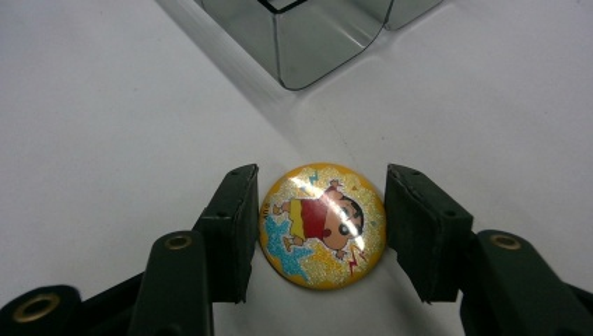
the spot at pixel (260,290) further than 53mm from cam yes
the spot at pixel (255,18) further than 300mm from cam no
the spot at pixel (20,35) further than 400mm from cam no
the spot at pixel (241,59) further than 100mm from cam yes
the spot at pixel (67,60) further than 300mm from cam no
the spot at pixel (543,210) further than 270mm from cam no
